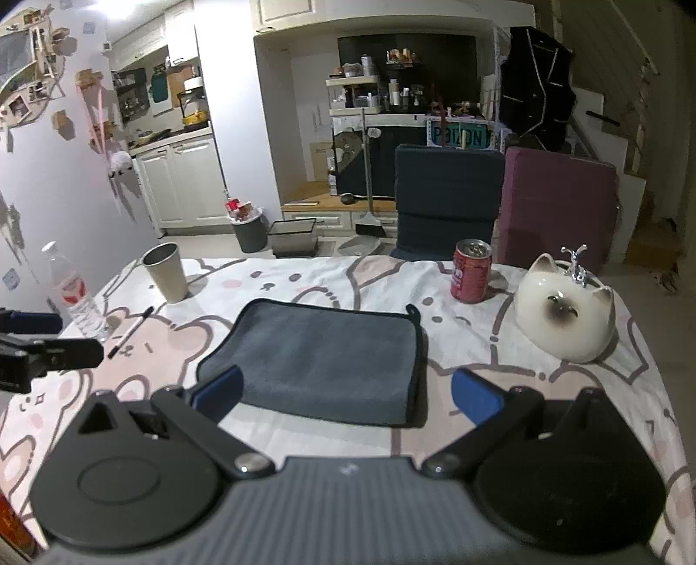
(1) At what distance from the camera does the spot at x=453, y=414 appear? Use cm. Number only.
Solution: 35.9
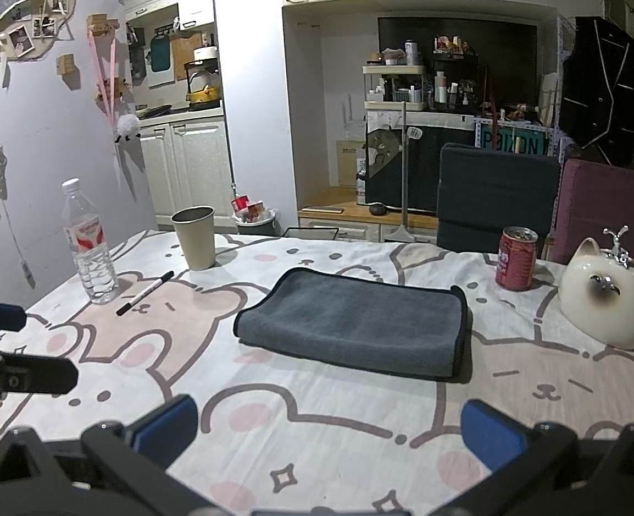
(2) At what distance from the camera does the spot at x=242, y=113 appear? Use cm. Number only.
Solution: 231.9
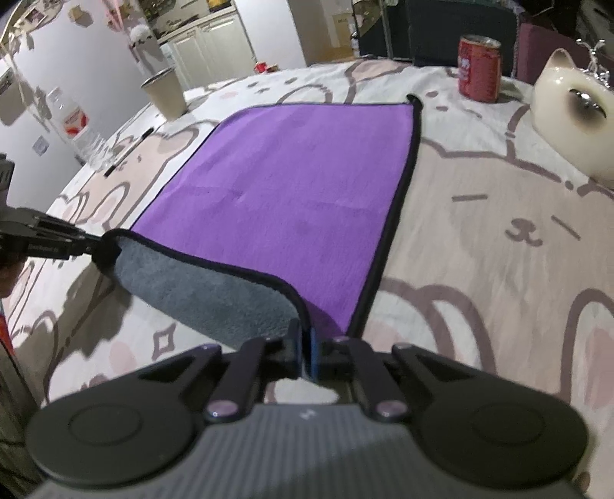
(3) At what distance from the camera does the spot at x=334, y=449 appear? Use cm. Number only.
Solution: 4.5
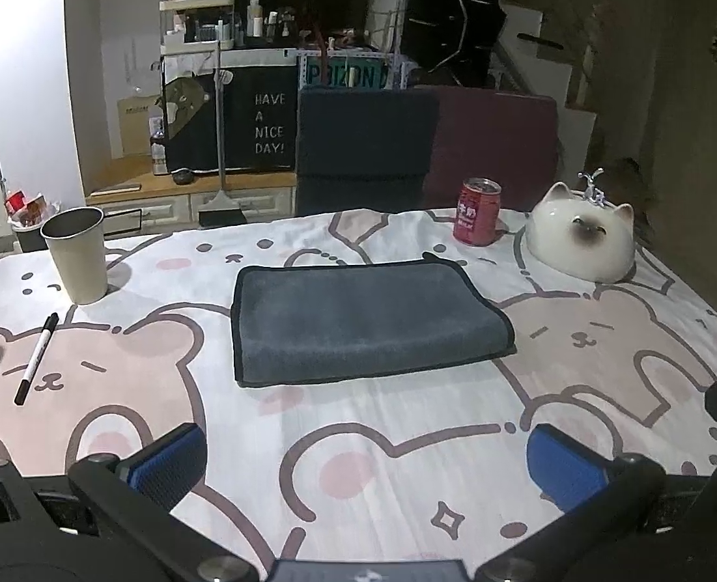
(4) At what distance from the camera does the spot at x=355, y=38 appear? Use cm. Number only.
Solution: 214.6
